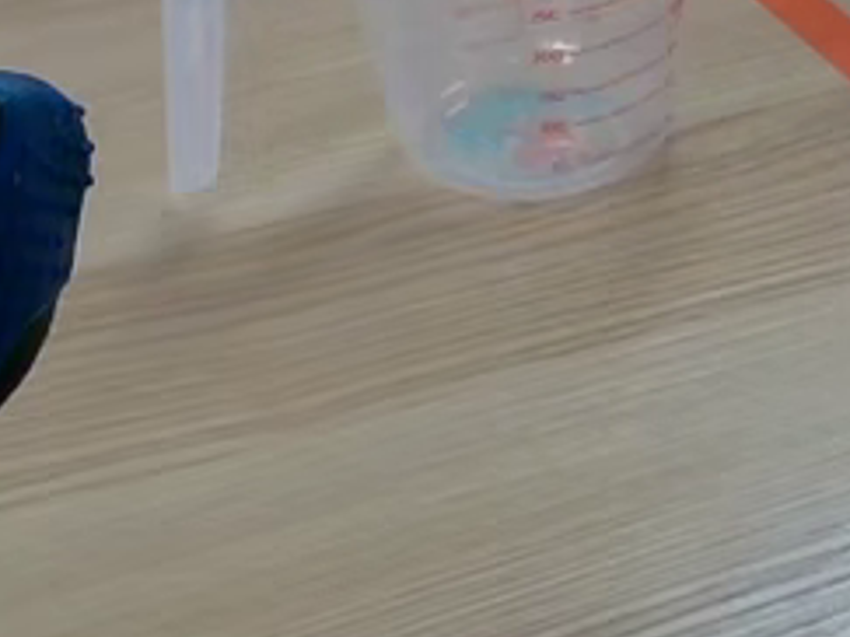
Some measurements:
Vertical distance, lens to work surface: 0.192 meters
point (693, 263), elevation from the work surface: 0.000 meters
